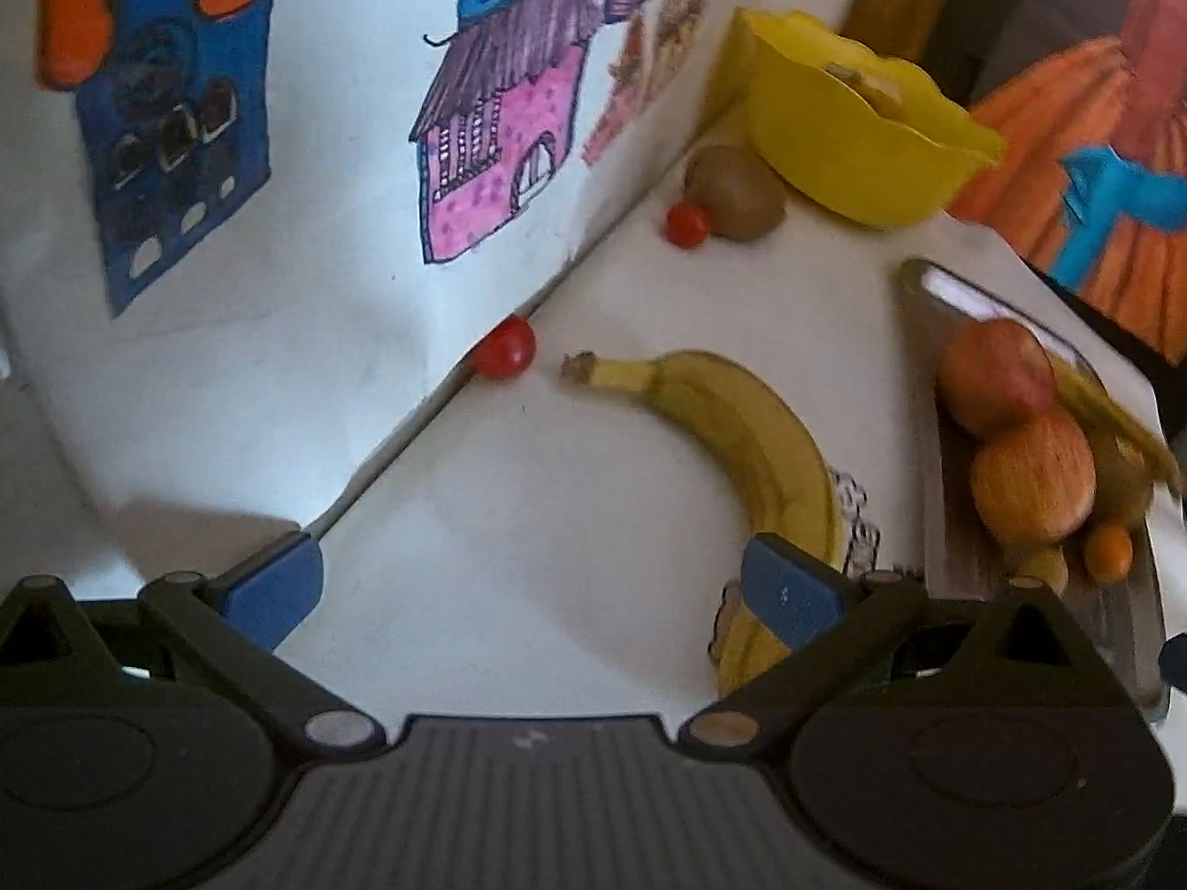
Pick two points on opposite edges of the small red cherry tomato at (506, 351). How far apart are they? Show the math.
True size ≈ 2.6 cm
Edges: (483, 375), (531, 327)
Size in the image = √((531 - 483)² + (375 - 327)²) = 68 px
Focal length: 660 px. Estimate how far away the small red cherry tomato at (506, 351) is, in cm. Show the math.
Depth = focal length · true size / size in the image = 660 · 2.6 / 68 = 25.2 cm
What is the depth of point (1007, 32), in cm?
54.0
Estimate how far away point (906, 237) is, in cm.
44.1
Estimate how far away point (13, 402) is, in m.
0.08
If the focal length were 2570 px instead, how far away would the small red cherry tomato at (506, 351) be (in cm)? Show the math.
Depth = focal length · true size / size in the image = 2570 · 2.6 / 68 = 98.3 cm
